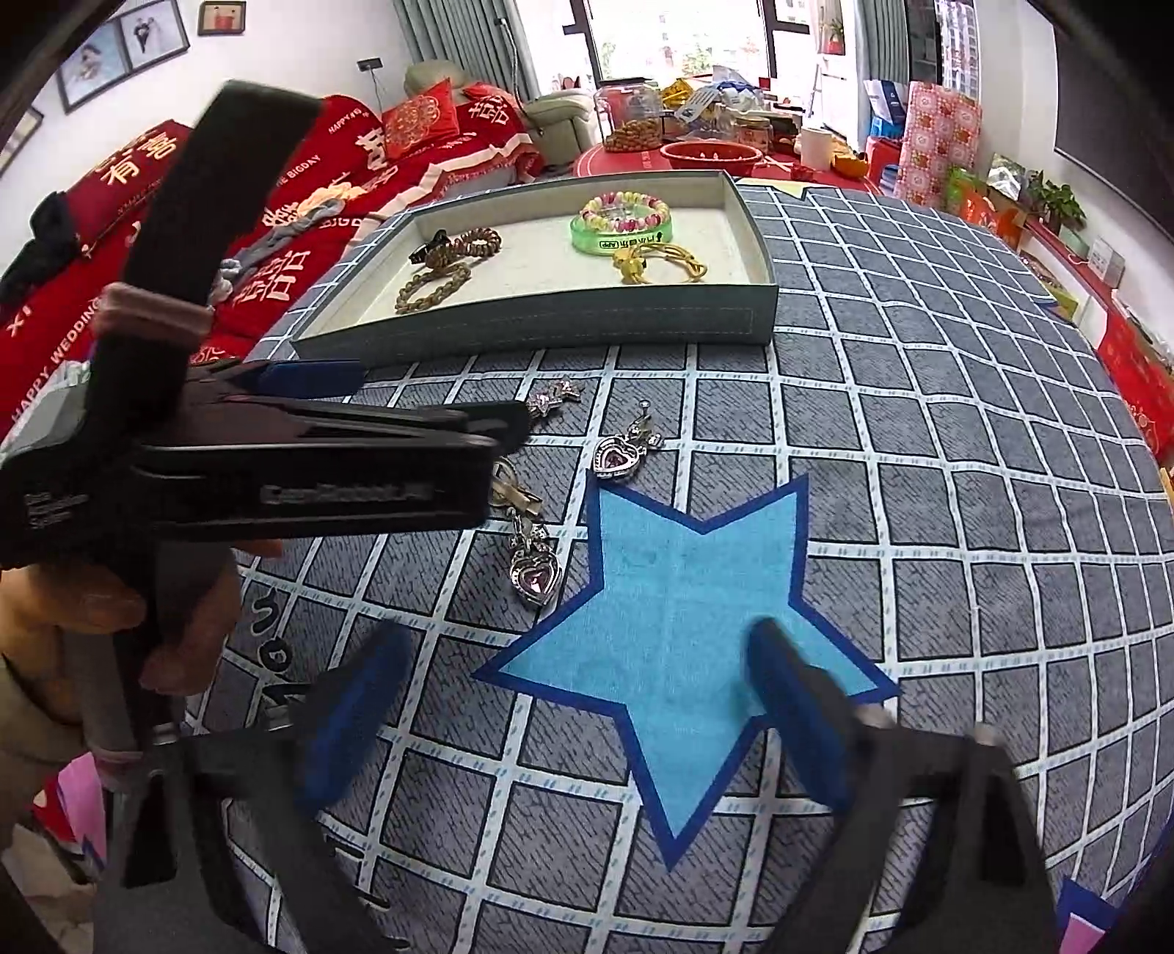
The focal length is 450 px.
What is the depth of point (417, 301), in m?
0.27
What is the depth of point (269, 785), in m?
0.05
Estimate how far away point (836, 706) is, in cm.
7.0
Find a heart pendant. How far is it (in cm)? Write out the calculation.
Location: (536, 574)
Opposite edges: (524, 598), (544, 549)
Apparent size = sqrt((544 - 524)**2 + (598 - 549)**2) = 53 px
Real size ~ 1.9 cm
Distance from the camera = focal length * real size / apparent size = 450 * 1.9 / 53 = 16.1 cm
